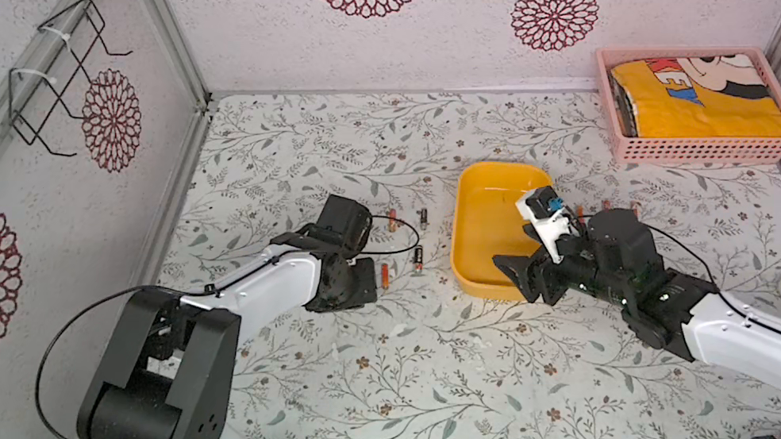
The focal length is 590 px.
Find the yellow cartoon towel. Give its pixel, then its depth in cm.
(702, 96), 113.8 cm
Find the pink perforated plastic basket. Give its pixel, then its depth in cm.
(666, 105), 109.0 cm
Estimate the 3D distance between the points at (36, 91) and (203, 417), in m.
0.524
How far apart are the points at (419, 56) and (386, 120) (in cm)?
15.0
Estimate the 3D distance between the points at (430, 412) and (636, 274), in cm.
38.7
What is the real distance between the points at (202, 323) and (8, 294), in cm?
46.2
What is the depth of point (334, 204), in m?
0.766
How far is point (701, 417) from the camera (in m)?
0.836
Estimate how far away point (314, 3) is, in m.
1.120
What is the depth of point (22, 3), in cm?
76.7
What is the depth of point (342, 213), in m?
0.760
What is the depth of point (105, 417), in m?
0.451
